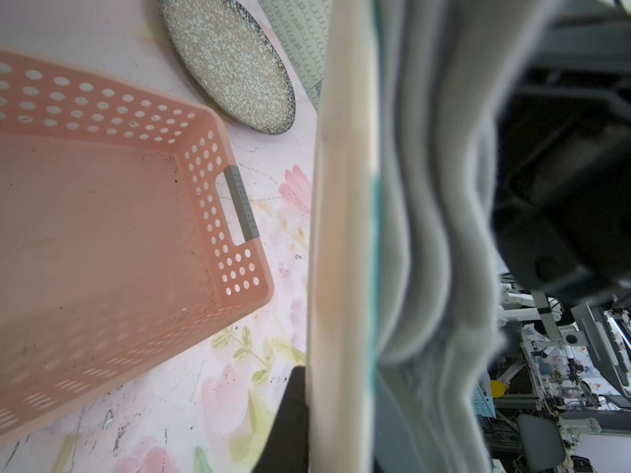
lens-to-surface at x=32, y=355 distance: 8 in
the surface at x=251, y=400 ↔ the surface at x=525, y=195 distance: 13 in
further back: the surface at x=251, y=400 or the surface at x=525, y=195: The surface at x=251, y=400
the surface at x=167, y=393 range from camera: 10 in
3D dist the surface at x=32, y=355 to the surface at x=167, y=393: 4 in
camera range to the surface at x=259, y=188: 17 in
